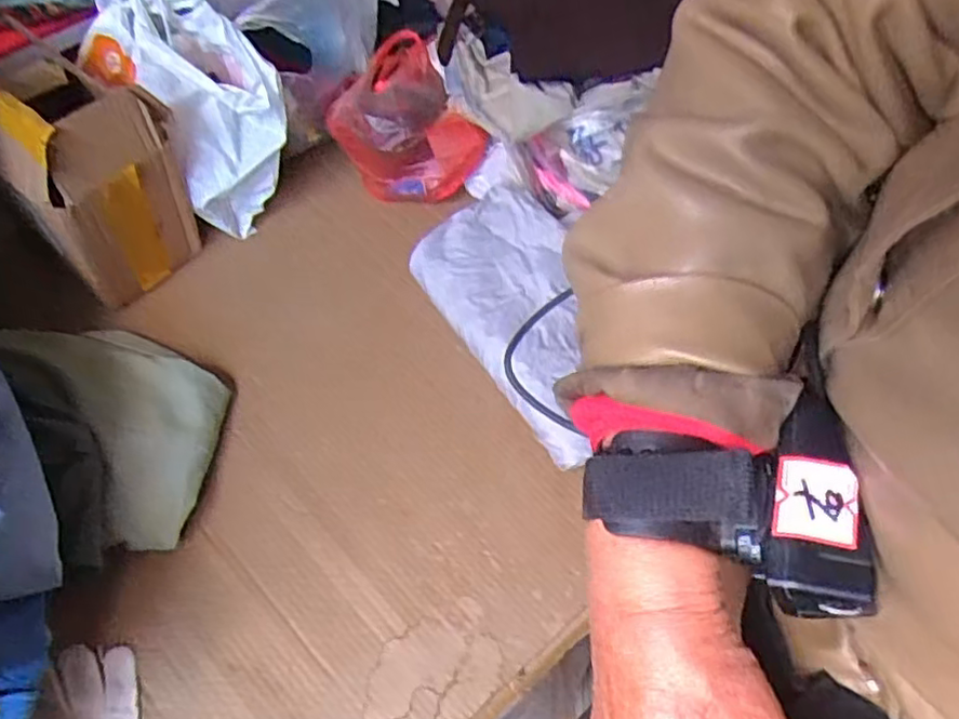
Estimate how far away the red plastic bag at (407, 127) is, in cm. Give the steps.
Endpoints: (371, 58), (462, 190)
True size: about 20.3 cm
Size in the image = sqrt((462 - 371)^2 + (190 - 58)^2) = 160 px
Focal length: about 700 px
Distance from the camera = focal length * true size / size in the image = 700 * 20.3 / 160 = 88.8 cm
